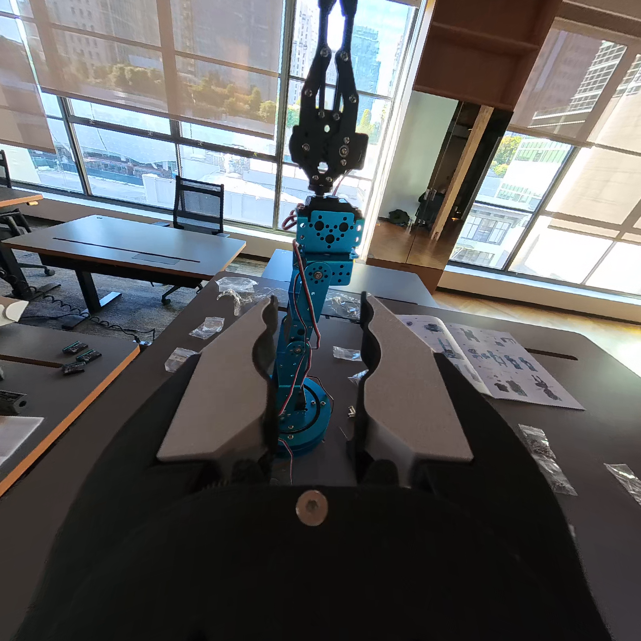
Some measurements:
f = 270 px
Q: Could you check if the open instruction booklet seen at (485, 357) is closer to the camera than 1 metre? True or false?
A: True
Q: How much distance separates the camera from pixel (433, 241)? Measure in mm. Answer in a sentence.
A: The camera sees pixel (433, 241) at a depth of 3072 millimetres.
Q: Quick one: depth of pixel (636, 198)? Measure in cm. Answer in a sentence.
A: In this image, the depth of pixel (636, 198) is roughly 334.2 centimetres.
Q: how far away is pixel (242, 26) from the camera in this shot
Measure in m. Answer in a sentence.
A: The camera sees pixel (242, 26) at a depth of 2.631 metres.
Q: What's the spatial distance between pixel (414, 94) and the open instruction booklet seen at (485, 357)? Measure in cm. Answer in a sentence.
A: The segment joining pixel (414, 94) and the open instruction booklet seen at (485, 357) has a length of 277.0 centimetres.
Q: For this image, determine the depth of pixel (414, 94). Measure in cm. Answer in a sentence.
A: The z-distance from the camera to pixel (414, 94) is 241.4 centimetres.
